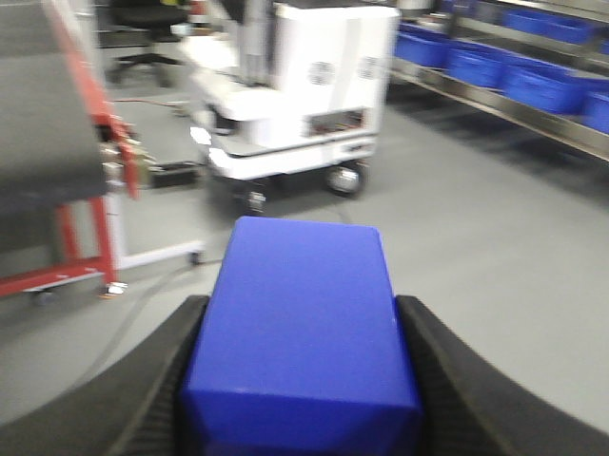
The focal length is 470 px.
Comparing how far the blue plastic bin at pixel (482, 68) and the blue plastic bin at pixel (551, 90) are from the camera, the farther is the blue plastic bin at pixel (482, 68).
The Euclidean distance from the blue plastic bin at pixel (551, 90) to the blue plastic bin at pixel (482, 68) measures 501 millimetres.
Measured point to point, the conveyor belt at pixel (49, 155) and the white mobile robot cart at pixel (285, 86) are 1149 millimetres apart.
